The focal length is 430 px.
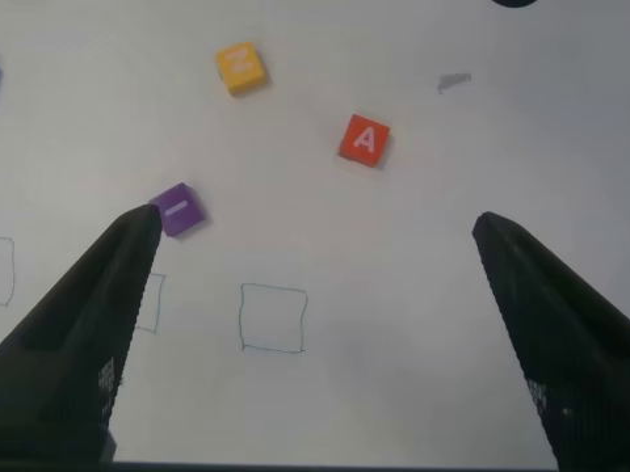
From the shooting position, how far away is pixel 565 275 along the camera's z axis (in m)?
0.10

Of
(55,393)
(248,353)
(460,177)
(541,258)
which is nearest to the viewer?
(55,393)

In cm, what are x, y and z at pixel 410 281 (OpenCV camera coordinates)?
(7.3, 3.5, 33.4)

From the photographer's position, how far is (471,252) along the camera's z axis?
0.34 m

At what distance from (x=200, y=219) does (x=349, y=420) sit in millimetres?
188

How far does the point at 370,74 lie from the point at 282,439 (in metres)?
0.29

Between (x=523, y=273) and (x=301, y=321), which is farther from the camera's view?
(x=301, y=321)

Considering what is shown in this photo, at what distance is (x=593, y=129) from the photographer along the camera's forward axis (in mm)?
356

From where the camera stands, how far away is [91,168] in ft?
1.03

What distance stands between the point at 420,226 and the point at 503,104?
11.9 cm

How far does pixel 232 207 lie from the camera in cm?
32.4

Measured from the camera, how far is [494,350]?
337mm

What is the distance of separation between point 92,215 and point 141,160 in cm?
5.6

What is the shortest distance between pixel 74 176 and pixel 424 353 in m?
0.30

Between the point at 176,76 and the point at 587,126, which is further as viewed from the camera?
the point at 587,126

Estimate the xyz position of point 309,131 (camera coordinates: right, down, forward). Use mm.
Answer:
(-5, -81, 334)

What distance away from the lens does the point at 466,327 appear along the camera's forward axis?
0.34 meters

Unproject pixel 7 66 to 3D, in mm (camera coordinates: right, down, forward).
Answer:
(-240, -133, 314)

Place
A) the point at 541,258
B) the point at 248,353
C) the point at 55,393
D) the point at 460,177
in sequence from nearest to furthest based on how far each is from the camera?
the point at 55,393 → the point at 541,258 → the point at 248,353 → the point at 460,177

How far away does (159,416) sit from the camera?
1.014 feet

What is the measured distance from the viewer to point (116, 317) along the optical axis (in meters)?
0.10

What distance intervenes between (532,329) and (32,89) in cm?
37.0
